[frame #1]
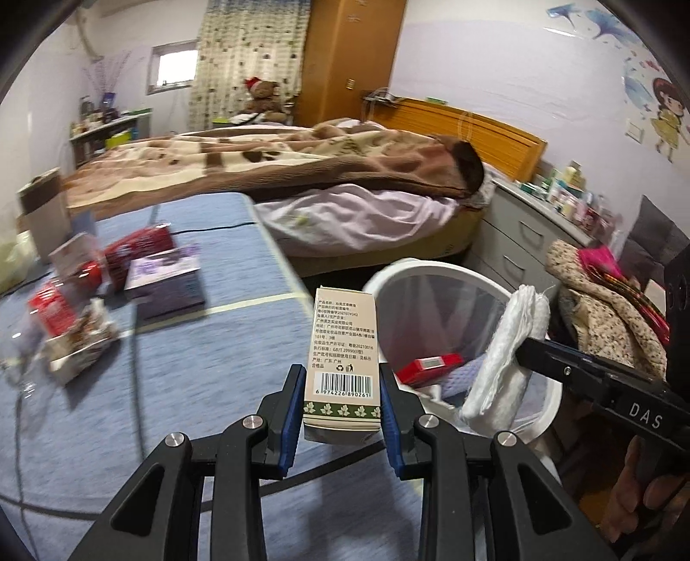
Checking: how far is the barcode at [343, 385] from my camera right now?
about 101 millimeters
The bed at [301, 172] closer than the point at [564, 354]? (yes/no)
no
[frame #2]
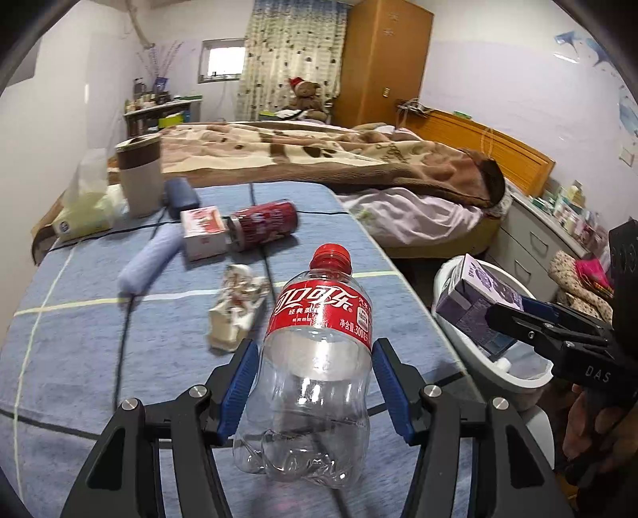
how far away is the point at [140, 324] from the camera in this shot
about 196 millimeters
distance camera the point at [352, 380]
about 101 millimeters
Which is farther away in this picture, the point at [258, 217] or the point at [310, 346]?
the point at [258, 217]
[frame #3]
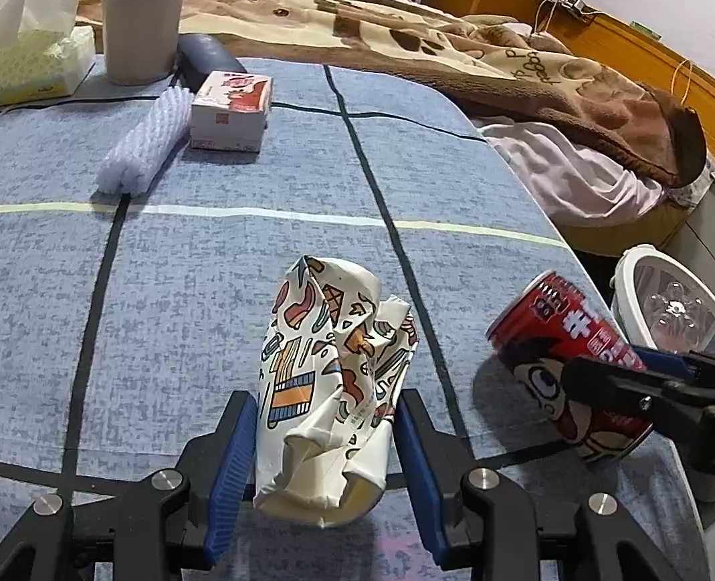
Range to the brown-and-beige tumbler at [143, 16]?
about 272 millimeters
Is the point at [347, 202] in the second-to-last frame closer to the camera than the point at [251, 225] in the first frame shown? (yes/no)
no
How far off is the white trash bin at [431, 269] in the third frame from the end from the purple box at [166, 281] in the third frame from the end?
about 292 millimeters
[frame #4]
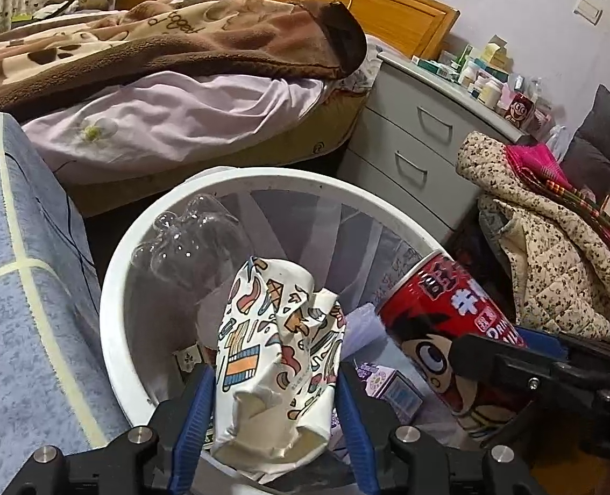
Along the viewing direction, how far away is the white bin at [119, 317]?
about 131 millimeters
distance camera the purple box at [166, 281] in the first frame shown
about 185 millimeters
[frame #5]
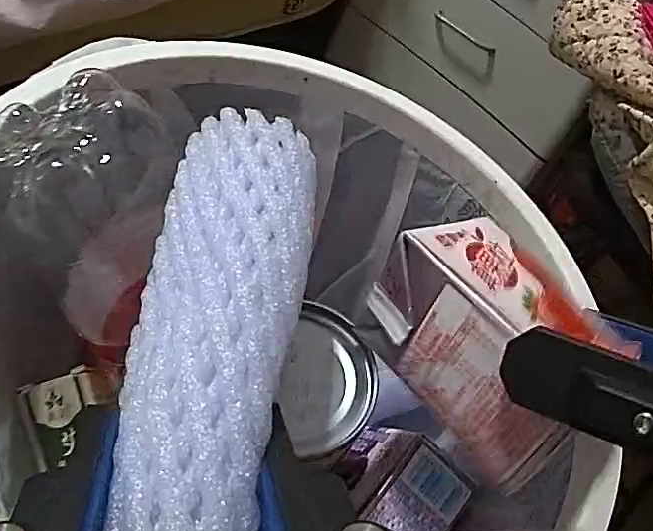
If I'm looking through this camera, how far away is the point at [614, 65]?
about 523 millimeters
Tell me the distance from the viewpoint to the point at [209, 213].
about 128 millimeters
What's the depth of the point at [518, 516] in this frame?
about 196 millimeters
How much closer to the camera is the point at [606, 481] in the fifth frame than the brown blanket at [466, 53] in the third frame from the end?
781 millimeters
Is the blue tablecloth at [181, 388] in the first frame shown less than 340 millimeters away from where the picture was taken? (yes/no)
yes
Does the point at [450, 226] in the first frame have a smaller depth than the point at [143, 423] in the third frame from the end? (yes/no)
no
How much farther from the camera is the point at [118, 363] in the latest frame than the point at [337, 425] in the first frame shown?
102 millimeters
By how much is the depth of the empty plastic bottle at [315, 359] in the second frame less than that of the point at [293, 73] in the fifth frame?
146 millimeters
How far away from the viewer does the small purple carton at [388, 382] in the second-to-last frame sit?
about 199 millimeters
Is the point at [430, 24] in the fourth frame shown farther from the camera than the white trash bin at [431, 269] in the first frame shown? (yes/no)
yes
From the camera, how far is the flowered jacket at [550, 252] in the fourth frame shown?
about 415 millimeters
